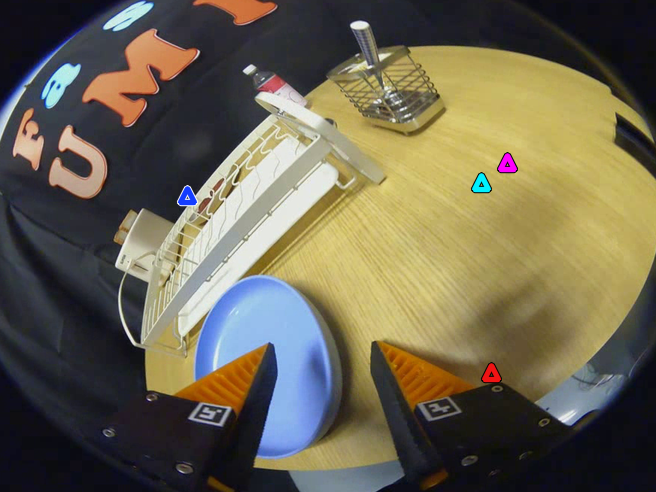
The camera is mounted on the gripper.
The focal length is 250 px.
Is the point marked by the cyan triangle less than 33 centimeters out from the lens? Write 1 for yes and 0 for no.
1
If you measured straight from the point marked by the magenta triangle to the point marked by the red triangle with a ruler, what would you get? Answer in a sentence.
distance from the point marked by the magenta triangle to the point marked by the red triangle is roughly 19.4 centimeters
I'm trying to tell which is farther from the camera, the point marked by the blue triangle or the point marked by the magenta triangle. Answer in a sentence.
Of the point marked by the blue triangle and the point marked by the magenta triangle, the one farther from the camera is the point marked by the blue triangle.
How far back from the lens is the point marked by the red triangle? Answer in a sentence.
As far as I can tell, the point marked by the red triangle is 10.8 centimeters from the camera.
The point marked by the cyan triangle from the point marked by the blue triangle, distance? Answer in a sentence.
The straight-line distance between the point marked by the cyan triangle and the point marked by the blue triangle is 86.7 centimeters.
